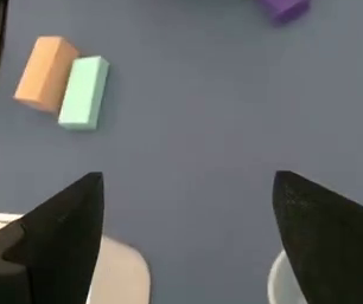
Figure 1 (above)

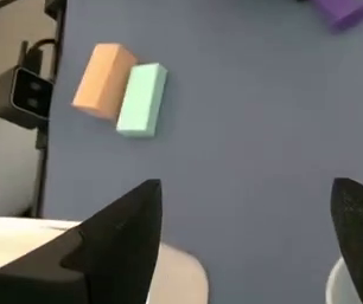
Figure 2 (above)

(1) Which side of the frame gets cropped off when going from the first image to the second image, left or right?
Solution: Right
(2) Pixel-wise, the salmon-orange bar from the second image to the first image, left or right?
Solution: Left
